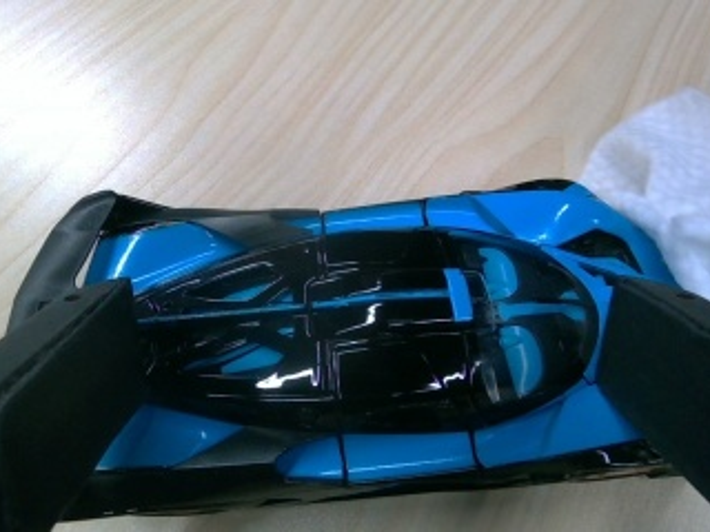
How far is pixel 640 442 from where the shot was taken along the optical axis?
0.287 feet

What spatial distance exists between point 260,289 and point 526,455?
6.0 cm

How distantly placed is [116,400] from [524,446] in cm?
7.4

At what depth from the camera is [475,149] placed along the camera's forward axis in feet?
0.527

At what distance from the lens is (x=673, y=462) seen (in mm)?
77

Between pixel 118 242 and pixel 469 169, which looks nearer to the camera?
pixel 118 242

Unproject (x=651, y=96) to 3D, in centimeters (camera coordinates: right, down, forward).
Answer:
(10.3, -5.9, 17.4)

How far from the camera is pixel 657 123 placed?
153 millimetres

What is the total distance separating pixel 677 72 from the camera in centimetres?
18.1

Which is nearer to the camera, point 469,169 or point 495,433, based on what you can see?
point 495,433

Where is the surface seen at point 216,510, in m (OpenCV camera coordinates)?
(-0.028, 0.050, 0.096)

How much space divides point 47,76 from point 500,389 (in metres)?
0.195

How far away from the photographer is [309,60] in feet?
0.599

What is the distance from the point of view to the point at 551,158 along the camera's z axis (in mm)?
159

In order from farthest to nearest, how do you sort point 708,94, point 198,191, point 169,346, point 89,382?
1. point 708,94
2. point 198,191
3. point 169,346
4. point 89,382

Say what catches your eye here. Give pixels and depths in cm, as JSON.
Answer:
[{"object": "toy car", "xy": [351, 357], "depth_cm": 9.1}]

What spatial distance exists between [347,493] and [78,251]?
0.250 feet

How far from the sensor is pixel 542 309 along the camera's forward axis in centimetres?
10.4
